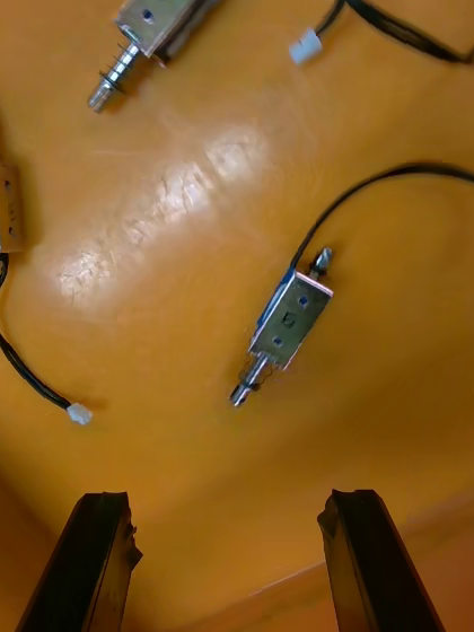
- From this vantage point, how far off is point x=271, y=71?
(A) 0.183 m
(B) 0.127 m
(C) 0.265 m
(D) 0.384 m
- B
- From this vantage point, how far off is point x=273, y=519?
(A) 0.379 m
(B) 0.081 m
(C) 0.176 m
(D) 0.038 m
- C
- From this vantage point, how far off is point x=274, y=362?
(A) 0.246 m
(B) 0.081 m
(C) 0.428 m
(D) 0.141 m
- D
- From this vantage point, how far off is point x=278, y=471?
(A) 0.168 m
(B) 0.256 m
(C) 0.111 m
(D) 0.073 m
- A
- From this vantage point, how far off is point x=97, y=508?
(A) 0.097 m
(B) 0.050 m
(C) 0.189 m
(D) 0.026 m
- A
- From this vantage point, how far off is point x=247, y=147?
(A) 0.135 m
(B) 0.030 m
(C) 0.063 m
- A
